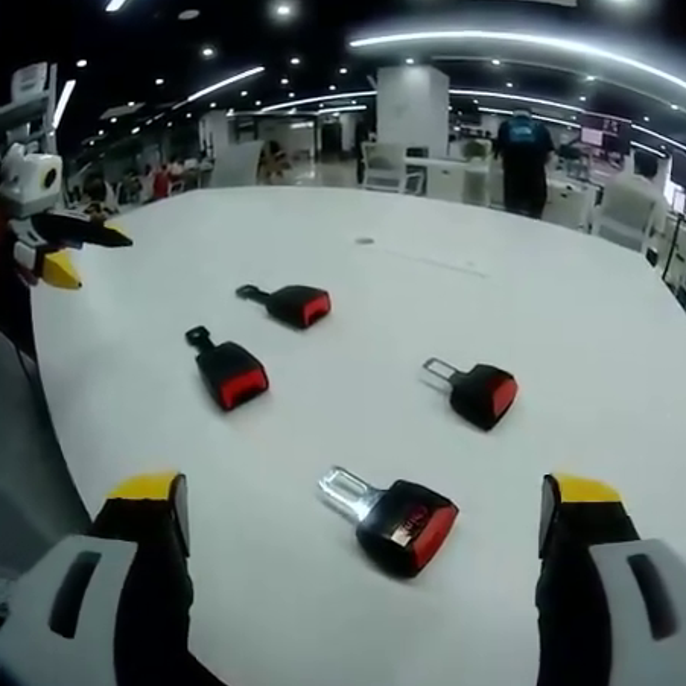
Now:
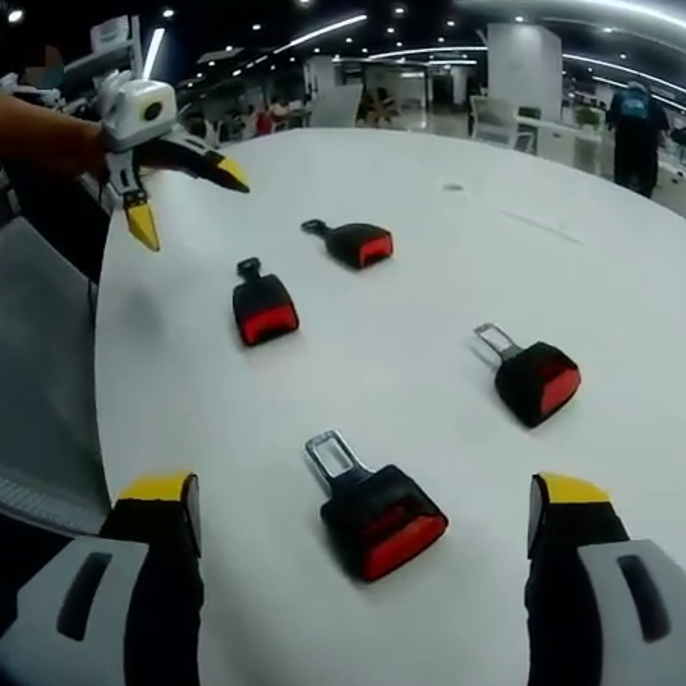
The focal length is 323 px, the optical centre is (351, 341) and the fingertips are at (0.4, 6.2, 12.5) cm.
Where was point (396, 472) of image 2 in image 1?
[405, 483]
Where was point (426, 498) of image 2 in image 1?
[436, 494]
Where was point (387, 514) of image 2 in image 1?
[413, 515]
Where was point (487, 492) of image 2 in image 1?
[471, 484]
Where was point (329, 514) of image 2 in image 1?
[362, 531]
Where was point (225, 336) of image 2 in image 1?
[199, 405]
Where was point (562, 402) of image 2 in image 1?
[507, 406]
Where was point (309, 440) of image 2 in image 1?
[319, 479]
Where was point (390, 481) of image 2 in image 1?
[404, 491]
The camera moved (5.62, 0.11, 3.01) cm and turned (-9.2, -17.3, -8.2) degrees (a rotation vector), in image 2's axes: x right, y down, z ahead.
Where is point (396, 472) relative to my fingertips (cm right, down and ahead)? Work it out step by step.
In image 1: (405, 483)
Lens distortion: small
With the camera's turn undone = (405, 483) rotated by (9.2, 17.3, 8.2) degrees = (488, 448)
Disparity in x = 488 − 396 = 92 px
Pixels from centre = 488 − 351 = 137 px
Depth = (focal length × move right − pixels from centre × move ahead) ÷ disparity = (323 × 5.62 − 137 × 3.01) ÷ 92 = (1815.26 − 412.37) ÷ 92 = 1402.89 ÷ 92 = 15.2 cm
Right of the camera ≈ 2.3 cm
Down from the camera ≈ 6.6 cm
From the fingertips = (right, down, depth) − fingertips = (2.3, 6.6, 15.2) − (0.4, 6.2, 12.5) = (1.9, 0.4, 2.7) cm
Between the fingers? no
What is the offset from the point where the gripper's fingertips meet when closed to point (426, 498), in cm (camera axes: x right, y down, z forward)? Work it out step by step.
In image 1: (436, 494)
Lens distortion: large, but it mostly cancels out here
With the camera's turn undone = (436, 494) rotated by (9.2, 17.3, 8.2) degrees = (521, 467)
Disparity in x = 521 − 426 = 95 px
Pixels from centre = 521 − 351 = 170 px
Depth = (focal length × move right − pixels from centre × move ahead) ÷ disparity = (323 × 5.62 − 170 × 3.01) ÷ 95 = (1815.26 − 511.7) ÷ 95 = 1303.56 ÷ 95 = 13.7 cm
Right of the camera ≈ 3.6 cm
Down from the camera ≈ 7.4 cm
From the fingertips = (right, down, depth) − fingertips = (3.6, 7.4, 13.7) − (0.4, 6.2, 12.5) = (3.2, 1.2, 1.2) cm
Between the fingers? maybe
